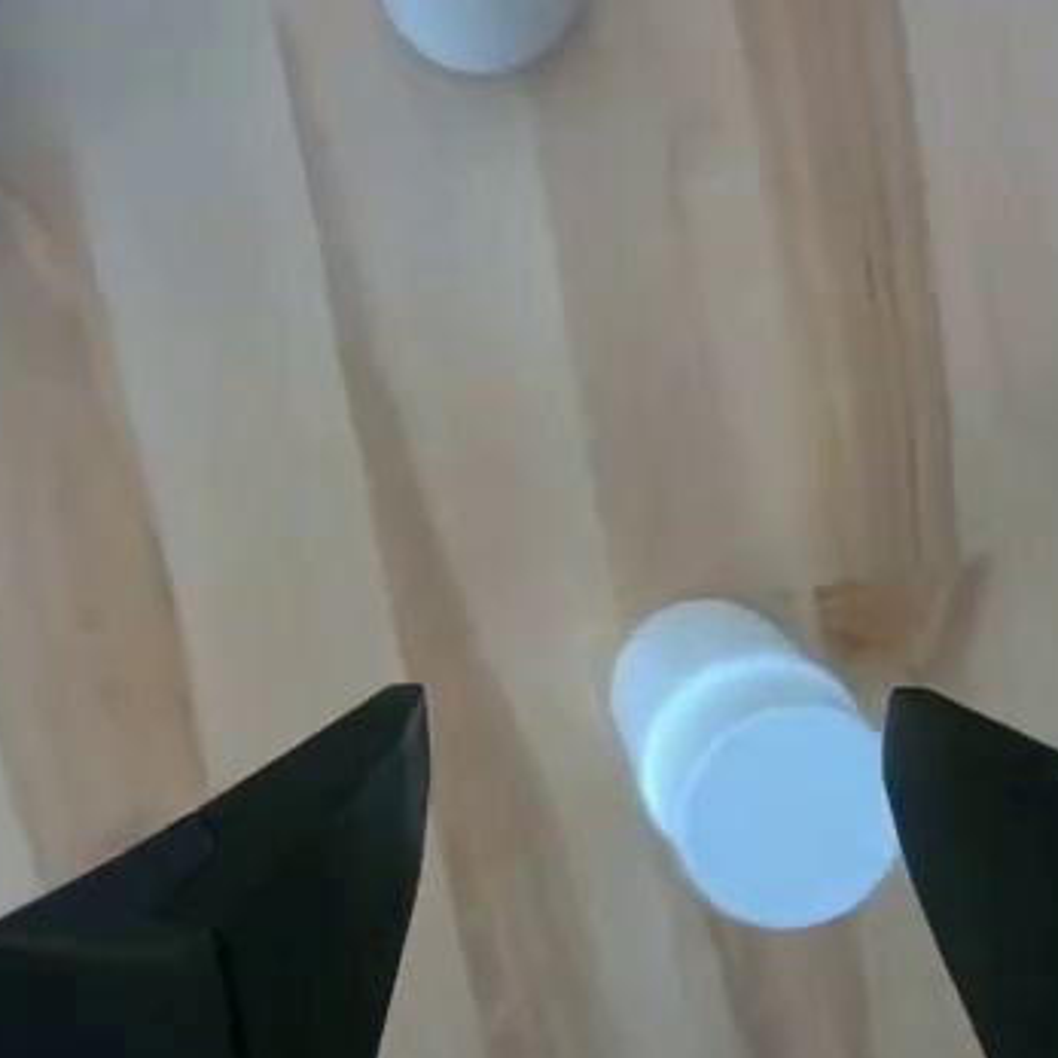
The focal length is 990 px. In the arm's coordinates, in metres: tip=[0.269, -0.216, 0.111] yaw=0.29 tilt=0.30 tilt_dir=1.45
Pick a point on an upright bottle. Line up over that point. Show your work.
Upright bottle: at (748, 760)
Going straight down, the gripper lands at: (557, 605)
Gap right in the picture ≈ 0.026 m
Gap up in the picture ≈ -0.019 m
Picture right, in the arm's axes = (cos(yaw), sin(yaw)) = (cos(0.29), sin(0.29)) = (0.958, 0.286)
Picture up, in the arm's axes = (-sin(yaw), cos(yaw)) = (-0.286, 0.958)
Move = gap right × picture right + gap up × picture up = 0.026 × (0.958, 0.286) + (-0.019) × (-0.286, 0.958) = (0.030, -0.011) m
Goal = tip + move = (0.269, -0.216) + (0.030, -0.011) = (0.299, -0.227) m
Length of the move = √(0.030² + (-0.011)²) = 0.032 m
Lined up already (within 0.02 m)? 0.032 ≥ 0.02, so no
